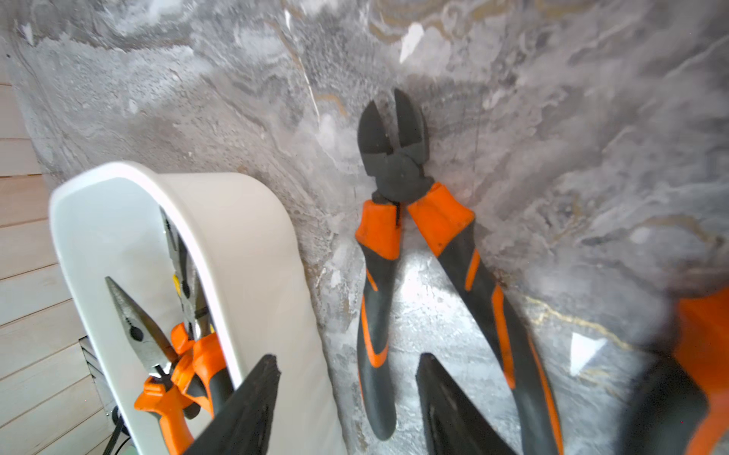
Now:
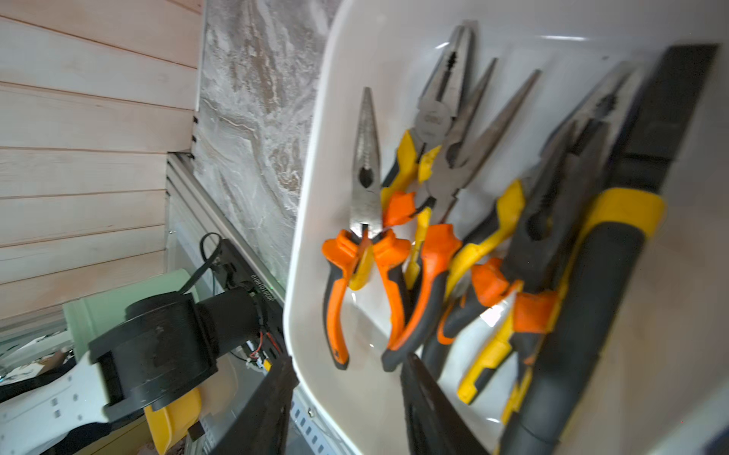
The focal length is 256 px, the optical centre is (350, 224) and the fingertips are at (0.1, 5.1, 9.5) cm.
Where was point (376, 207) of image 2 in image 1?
[157, 349]
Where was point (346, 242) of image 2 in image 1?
[151, 387]
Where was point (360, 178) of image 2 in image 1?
[133, 336]
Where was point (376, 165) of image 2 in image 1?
[140, 322]
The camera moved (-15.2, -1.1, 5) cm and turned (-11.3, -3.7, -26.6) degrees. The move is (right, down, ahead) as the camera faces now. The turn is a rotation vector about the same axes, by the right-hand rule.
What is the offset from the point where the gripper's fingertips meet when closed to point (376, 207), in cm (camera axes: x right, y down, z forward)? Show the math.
Match in image 1: (157, 349)
Lens distortion: small
With the camera's turn undone = (157, 349) rotated by (11.3, 3.7, 26.6) degrees = (167, 204)
Shift in x = 167 − 376 = -209 px
Pixels from centre = 167 − 350 = -183 px
Depth = (focal length × move right − pixels from centre × move ahead) ÷ shift = (256 × (-15.2) − (-183) × 5) ÷ (-209) = (-3891.2 − (-915)) ÷ (-209) = -2976.2 ÷ (-209) = 14.2 cm
Right of the camera = (x − centre x) × depth ÷ focal length = (376 − 350) × 14.2 ÷ 256 = 1.4 cm
Down from the camera = (y − centre y) × depth ÷ focal length = (207 − 224) × 14.2 ÷ 256 = -0.9 cm
Offset = (right, down, depth) − fingertips = (1.4, -0.9, 14.2) − (0.1, 5.1, 9.5) = (1.3, -6.0, 4.7) cm
Would closing now pinch that exact spot? no
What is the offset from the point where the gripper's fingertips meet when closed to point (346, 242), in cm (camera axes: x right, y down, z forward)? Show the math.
Match in image 1: (151, 387)
Lens distortion: small
With the camera's turn undone = (151, 387) rotated by (11.3, 3.7, 26.6) degrees = (152, 232)
Shift in x = 152 − 346 = -194 px
Pixels from centre = 152 − 350 = -198 px
Depth = (focal length × move right − pixels from centre × move ahead) ÷ shift = (256 × (-15.2) − (-198) × 5) ÷ (-194) = (-3891.2 − (-990)) ÷ (-194) = -2901.2 ÷ (-194) = 15.0 cm
Right of the camera = (x − centre x) × depth ÷ focal length = (346 − 350) × 15.0 ÷ 256 = -0.2 cm
Down from the camera = (y − centre y) × depth ÷ focal length = (242 − 224) × 15.0 ÷ 256 = 1.1 cm
Offset = (right, down, depth) − fingertips = (-0.2, 1.1, 15.0) − (0.1, 5.1, 9.5) = (-0.3, -4.0, 5.5) cm
Would closing now pinch that exact spot? no
